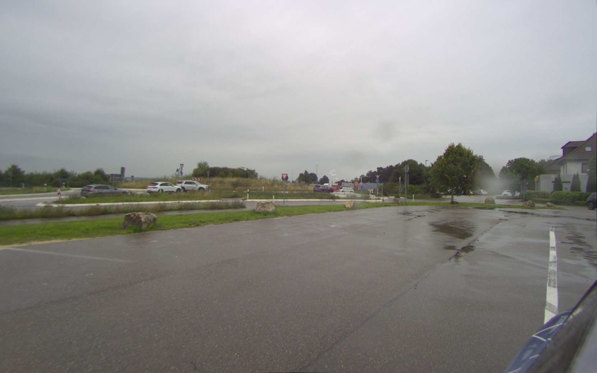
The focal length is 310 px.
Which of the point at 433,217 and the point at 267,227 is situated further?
the point at 433,217

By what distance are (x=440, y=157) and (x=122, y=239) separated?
29038 millimetres

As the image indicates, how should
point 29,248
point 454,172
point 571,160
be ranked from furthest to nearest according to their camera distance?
point 571,160 → point 454,172 → point 29,248

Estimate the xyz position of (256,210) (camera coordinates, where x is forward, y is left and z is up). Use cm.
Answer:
(1277, 159, -112)

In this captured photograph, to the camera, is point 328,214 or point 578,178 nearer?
point 328,214

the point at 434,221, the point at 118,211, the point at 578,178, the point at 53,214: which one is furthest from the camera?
the point at 578,178

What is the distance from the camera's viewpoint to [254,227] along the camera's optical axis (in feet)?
30.2

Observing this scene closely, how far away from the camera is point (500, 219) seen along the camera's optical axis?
13148 millimetres

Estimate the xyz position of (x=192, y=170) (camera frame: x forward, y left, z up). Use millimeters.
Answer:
(68304, 22507, 2588)

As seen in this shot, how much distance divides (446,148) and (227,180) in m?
42.4

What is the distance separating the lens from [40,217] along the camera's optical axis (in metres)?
17.4

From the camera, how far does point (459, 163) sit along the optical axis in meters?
28.3

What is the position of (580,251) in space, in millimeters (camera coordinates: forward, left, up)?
(6765, -6263, -1445)

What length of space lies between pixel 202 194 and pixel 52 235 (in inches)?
1217

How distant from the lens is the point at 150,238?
726cm

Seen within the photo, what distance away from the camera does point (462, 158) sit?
2790cm

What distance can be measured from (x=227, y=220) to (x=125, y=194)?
26.6 metres

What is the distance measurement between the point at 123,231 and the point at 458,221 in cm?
1173

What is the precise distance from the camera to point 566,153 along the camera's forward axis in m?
55.6

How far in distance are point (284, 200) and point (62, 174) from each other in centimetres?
7038

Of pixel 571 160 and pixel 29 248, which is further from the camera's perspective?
pixel 571 160

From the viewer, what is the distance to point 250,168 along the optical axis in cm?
7494

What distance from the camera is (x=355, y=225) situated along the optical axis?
33.5 ft
